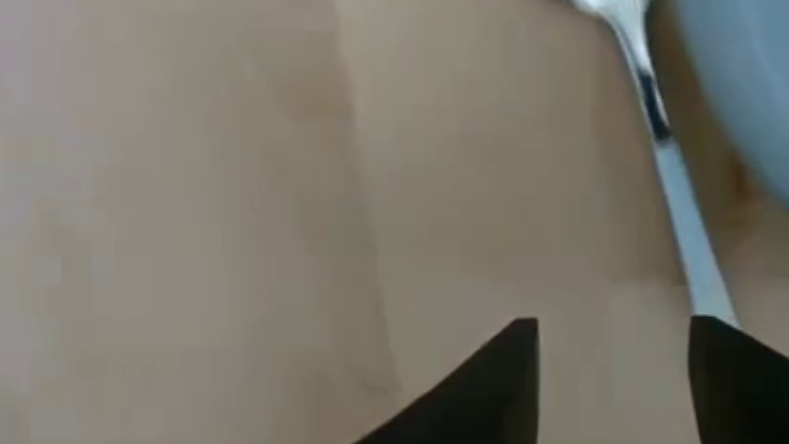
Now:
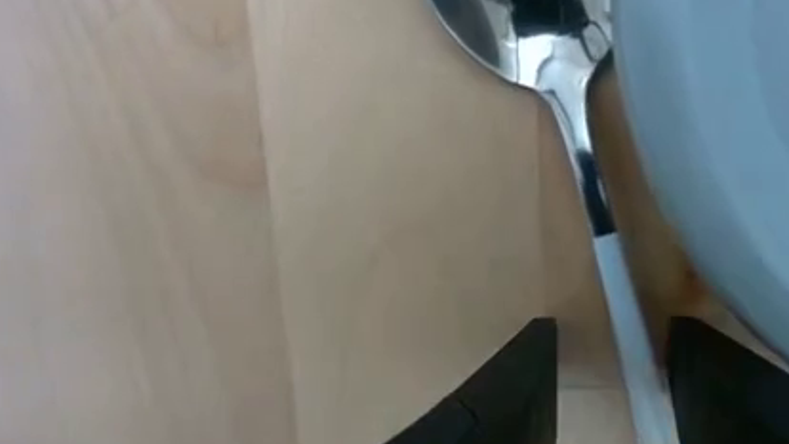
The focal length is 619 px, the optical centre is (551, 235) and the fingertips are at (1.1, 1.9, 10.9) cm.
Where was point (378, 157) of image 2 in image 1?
[451, 79]
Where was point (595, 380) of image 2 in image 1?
[658, 277]
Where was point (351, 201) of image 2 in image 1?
[428, 120]
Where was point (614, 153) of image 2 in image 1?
[673, 73]
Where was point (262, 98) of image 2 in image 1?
[340, 28]
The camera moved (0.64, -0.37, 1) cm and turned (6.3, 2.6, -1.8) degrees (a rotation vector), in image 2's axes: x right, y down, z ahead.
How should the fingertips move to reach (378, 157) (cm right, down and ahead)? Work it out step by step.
Same point in image 1: (451, 79)
Lens distortion: small
Without the rotation = (451, 79) rotated by (-6.3, -2.6, 1.8) degrees = (428, 145)
Shift in x = 428 - 378 = 50 px
Pixels from centre = 428 - 551 = -123 px
Depth = (focal length * move right - pixels from centre * move ahead) / shift = (619 * 0.64 - (-123) * 1) / 50 = (396.16 - (-123)) / 50 = 519.16 / 50 = 10.4 cm
Right of the camera = (x - centre x) * depth / focal length = (378 - 551) * 10.4 / 619 = -2.9 cm
Down from the camera = (y - centre y) * depth / focal length = (157 - 235) * 10.4 / 619 = -1.3 cm
Offset = (right, down, depth) - fingertips = (-2.9, -1.3, 10.4) - (1.1, 1.9, 10.9) = (-4.0, -3.2, -0.5) cm
If I closed now, would that point be between the fingertips? no
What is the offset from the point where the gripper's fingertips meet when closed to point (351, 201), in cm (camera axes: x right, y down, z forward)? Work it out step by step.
Same point in image 1: (428, 120)
Lens distortion: small
Without the rotation = (428, 120) rotated by (-6.3, -2.6, 1.8) degrees = (403, 184)
Shift in x = 403 - 351 = 52 px
Pixels from centre = 403 - 551 = -148 px
Depth = (focal length * move right - pixels from centre * move ahead) / shift = (619 * 0.64 - (-148) * 1) / 52 = (396.16 - (-148)) / 52 = 544.16 / 52 = 10.5 cm
Right of the camera = (x - centre x) * depth / focal length = (351 - 551) * 10.5 / 619 = -3.4 cm
Down from the camera = (y - centre y) * depth / focal length = (201 - 235) * 10.5 / 619 = -0.6 cm
Offset = (right, down, depth) - fingertips = (-3.4, -0.6, 10.5) - (1.1, 1.9, 10.9) = (-4.5, -2.5, -0.4) cm
If I closed now, would that point be between the fingertips? no
